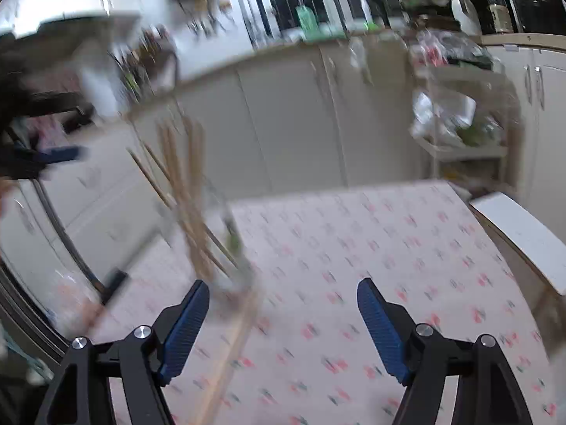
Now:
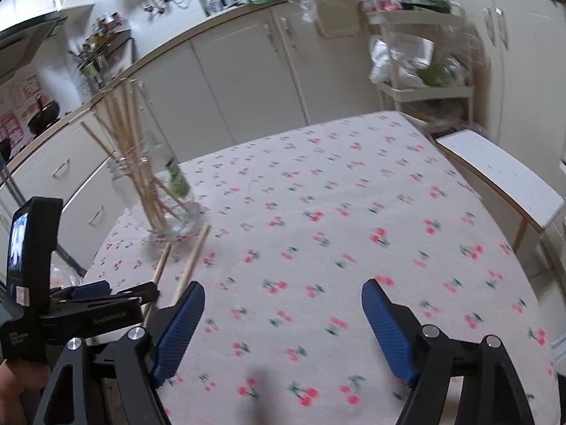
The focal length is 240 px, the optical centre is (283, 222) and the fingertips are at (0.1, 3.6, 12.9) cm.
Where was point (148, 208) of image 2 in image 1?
[196, 259]
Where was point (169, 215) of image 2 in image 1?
[218, 269]
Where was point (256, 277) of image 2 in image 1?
[315, 353]
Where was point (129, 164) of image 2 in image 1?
[180, 211]
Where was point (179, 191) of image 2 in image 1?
[232, 248]
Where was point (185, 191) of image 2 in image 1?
[238, 247]
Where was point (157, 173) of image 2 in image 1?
[210, 225]
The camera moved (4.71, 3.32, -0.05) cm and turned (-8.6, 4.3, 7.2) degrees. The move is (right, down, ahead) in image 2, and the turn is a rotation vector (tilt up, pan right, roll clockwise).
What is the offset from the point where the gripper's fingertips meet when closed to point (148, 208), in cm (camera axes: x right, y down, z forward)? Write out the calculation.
Match in image 1: (196, 259)
Lens distortion: too large to triangulate
Depth by eye ≈ 24.8 cm
Right of the camera ≈ -15.7 cm
Down from the camera ≈ -1.7 cm
From the fingertips = (right, down, depth) − fingertips = (-15.7, -1.7, 24.8) − (0.1, 3.6, 12.9) = (-15.8, -5.3, 11.9) cm
Would the fingertips close on that exact spot? no
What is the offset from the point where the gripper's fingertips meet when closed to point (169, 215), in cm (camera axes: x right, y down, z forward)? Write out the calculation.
Match in image 1: (218, 269)
Lens distortion: too large to triangulate
Depth by eye ≈ 26.4 cm
Right of the camera ≈ -13.7 cm
Down from the camera ≈ -0.9 cm
From the fingertips = (right, down, depth) − fingertips = (-13.7, -0.9, 26.4) − (0.1, 3.6, 12.9) = (-13.8, -4.5, 13.5) cm
Would the fingertips close on that exact spot? no
